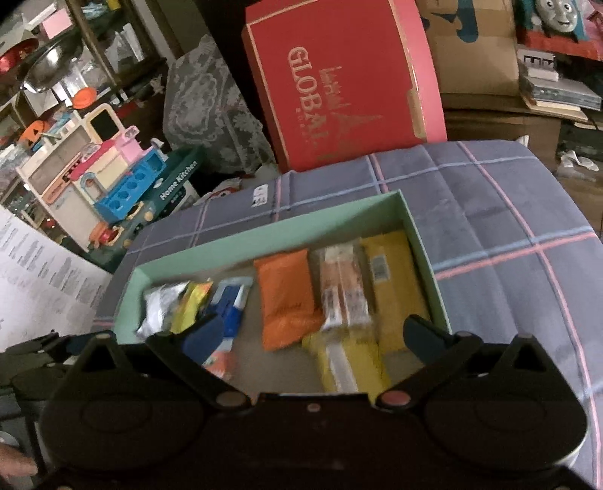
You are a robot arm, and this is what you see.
[request] Which of the two, pixel column 364, row 263 or pixel column 414, row 175, is further from the camera?
(A) pixel column 414, row 175
(B) pixel column 364, row 263
[reply] (A)
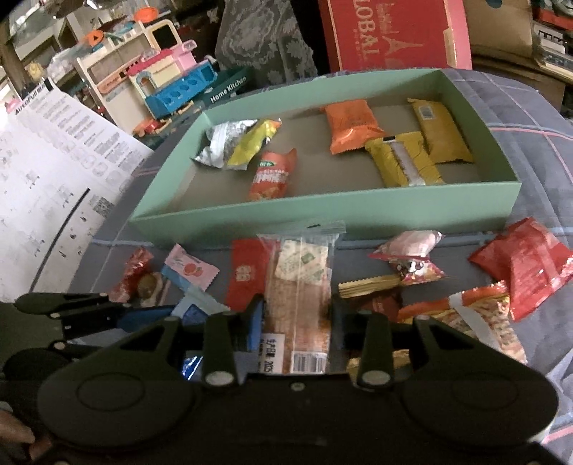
[request] Which of the two, pixel column 449, row 174 or pixel column 404, row 88, is further from the camera?
(A) pixel column 404, row 88
(B) pixel column 449, row 174
[reply] (A)
